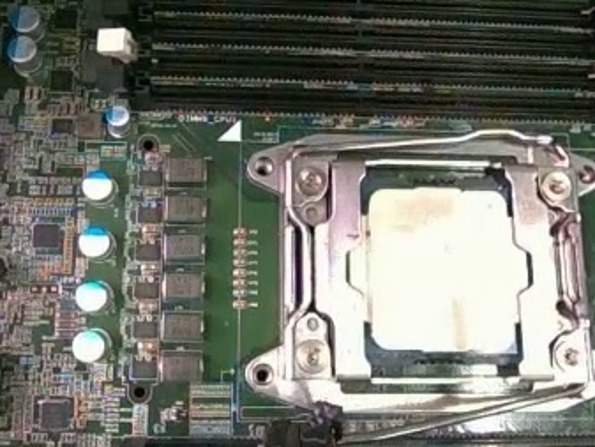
- Any idea how wide the cpu is (centimetres)?
= 5
- distance the green board at column 45, row 98 and the cpu at column 442, row 272
[centimetres]
= 12
- depth from camera for the cpu
[centimetres]
= 19
- I want to know how far the green board is from the camera. [centimetres]
= 20
